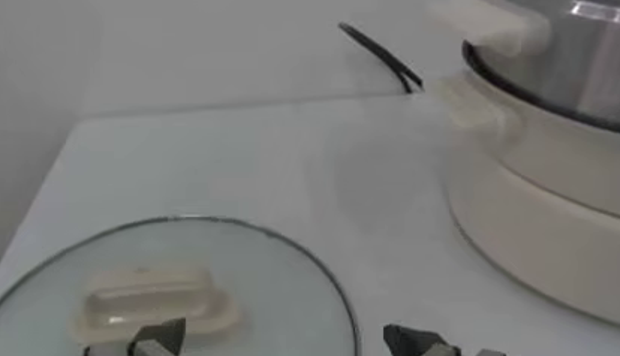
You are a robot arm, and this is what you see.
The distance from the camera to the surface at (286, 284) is 16 inches.
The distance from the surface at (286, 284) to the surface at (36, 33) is 17 inches.
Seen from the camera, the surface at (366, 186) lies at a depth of 21 inches.
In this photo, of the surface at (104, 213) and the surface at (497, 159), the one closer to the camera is the surface at (497, 159).
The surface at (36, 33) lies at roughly 22 inches from the camera.
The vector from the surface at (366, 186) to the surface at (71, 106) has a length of 16 inches.
